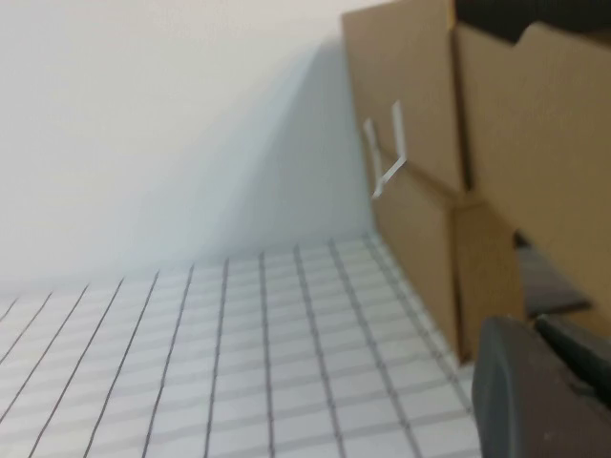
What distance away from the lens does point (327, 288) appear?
60.3cm

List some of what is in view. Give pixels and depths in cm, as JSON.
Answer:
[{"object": "plain white wall", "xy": [144, 114], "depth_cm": 66.4}]

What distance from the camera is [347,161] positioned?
2.350 ft

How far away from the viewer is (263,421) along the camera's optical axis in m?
0.42

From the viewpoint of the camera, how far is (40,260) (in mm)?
714

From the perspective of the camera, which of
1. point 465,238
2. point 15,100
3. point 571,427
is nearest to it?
point 571,427

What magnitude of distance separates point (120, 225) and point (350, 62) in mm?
338

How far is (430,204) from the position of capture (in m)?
0.44

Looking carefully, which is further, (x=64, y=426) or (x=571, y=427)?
(x=64, y=426)

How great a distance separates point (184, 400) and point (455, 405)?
0.21m

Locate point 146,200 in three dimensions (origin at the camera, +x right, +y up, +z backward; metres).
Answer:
(-0.195, 0.041, -0.705)

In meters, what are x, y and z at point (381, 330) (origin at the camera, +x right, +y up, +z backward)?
(0.064, -0.084, -0.505)

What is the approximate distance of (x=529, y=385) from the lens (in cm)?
8.9

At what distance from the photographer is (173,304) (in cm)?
63.4

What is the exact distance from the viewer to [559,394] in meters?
0.09

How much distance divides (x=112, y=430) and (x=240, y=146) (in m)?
0.37

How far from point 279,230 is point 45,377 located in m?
0.32

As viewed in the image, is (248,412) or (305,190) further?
(305,190)
